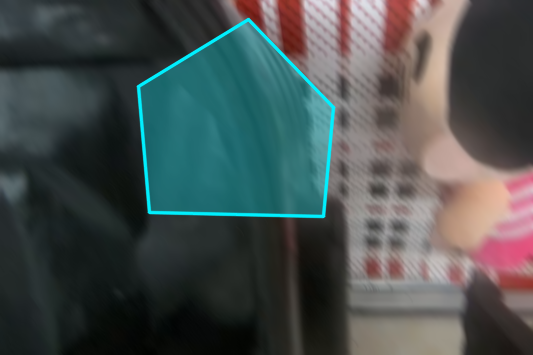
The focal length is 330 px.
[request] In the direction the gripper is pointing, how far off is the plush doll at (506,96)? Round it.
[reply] 9 centimeters
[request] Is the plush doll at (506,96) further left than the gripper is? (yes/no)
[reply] no
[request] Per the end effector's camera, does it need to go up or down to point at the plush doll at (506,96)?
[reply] up
